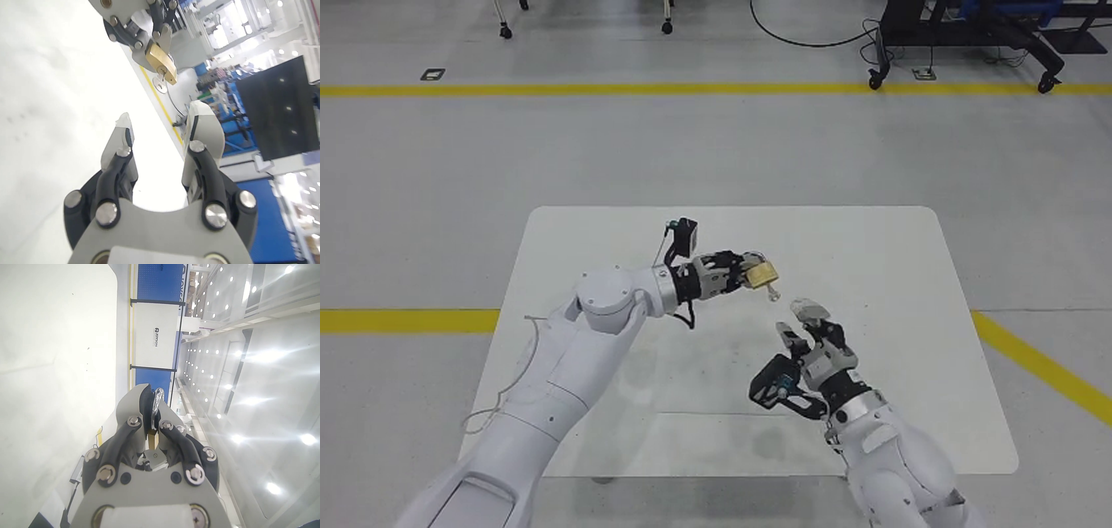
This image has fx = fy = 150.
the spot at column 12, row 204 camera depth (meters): 0.187
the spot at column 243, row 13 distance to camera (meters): 2.027
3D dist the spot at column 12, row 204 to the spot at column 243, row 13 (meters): 3.053
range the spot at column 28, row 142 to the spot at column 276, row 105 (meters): 2.277
